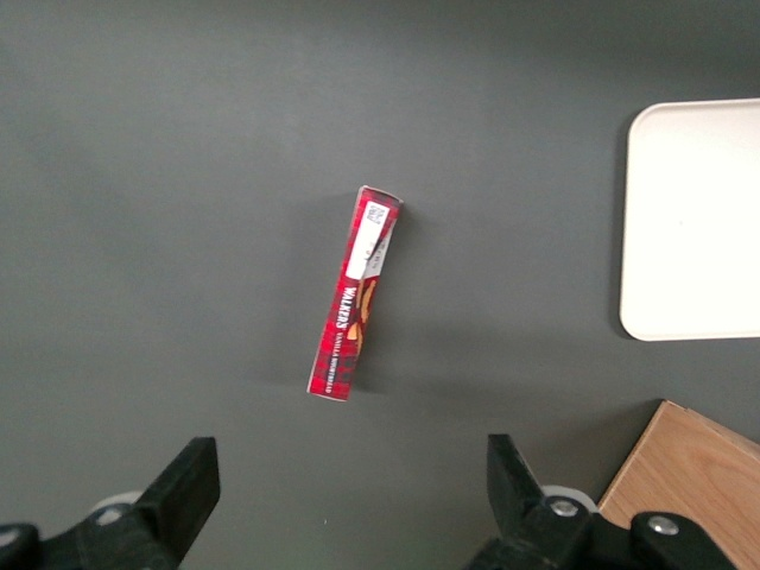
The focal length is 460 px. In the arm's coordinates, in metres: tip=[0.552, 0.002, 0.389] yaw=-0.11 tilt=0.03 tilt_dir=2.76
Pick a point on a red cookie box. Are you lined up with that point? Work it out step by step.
Red cookie box: pixel (354, 297)
Going straight down, the gripper lands at: (379, 284)
Error right in the image ~ -0.021 m
Error up in the image ~ 0.001 m
Image right, in the arm's axes = (cos(yaw), sin(yaw)) = (cos(-0.11), sin(-0.11)) = (0.994, -0.110)
Image up, in the arm's axes = (-sin(yaw), cos(yaw)) = (0.110, 0.994)
Move = error right * image right + error up * image up = -0.021 * (0.994, -0.110) + 0.001 * (0.110, 0.994) = (-0.021, 0.003) m
Goal = tip + move = (0.552, 0.002) + (-0.021, 0.003) = (0.531, 0.005) m
Distance to move = sqrt((-0.021)**2 + 0.003**2) = 0.021 m
Lined up (within 0.02 m)? 0.021 >= 0.02, so no
